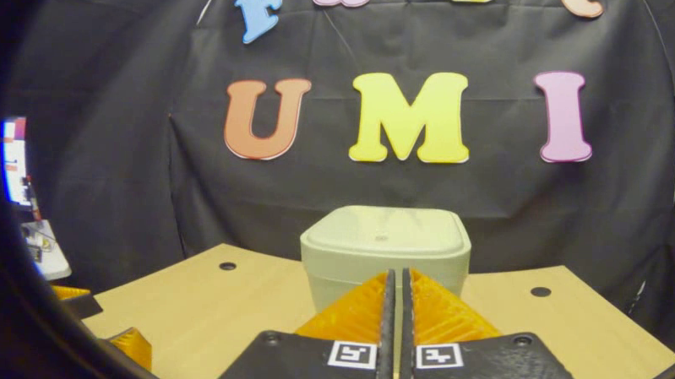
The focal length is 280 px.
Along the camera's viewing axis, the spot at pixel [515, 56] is 580 mm out.
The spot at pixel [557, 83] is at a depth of 517 mm.
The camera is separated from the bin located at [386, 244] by 299 mm.
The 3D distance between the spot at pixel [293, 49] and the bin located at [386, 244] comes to 846 mm.
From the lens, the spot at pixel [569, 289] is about 471 mm away.
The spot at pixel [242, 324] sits 509 mm from the camera.
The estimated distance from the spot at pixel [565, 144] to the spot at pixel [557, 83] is 210 mm.
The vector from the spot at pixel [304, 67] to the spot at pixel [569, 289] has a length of 1128 mm.
